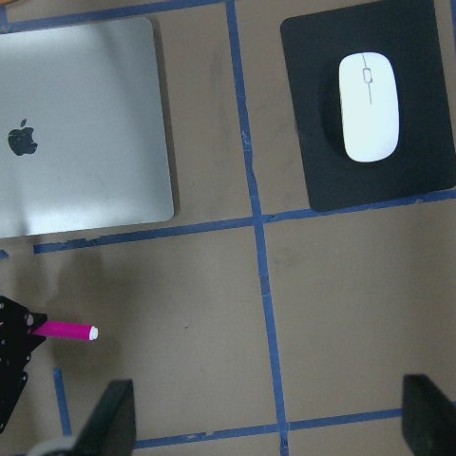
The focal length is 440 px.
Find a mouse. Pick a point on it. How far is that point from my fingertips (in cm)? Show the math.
Where the fingertips would meet: at (265, 387), depth: about 16.0 cm
Mouse: at (367, 78), depth: about 45.2 cm
Ahead = object depth - fingertip depth = 45.2 - 16.0 = 29.2 cm
Right of the fingertips: about 12.6 cm
Down from the fingertips: about -21.1 cm
Distance = sqrt(ahead^2 + right^2 + down^2) = sqrt(29.2^2 + 12.6^2 + (-21.1)^2) = 38.2 cm
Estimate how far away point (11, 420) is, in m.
0.507
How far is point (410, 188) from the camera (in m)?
0.482
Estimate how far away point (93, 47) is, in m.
0.467
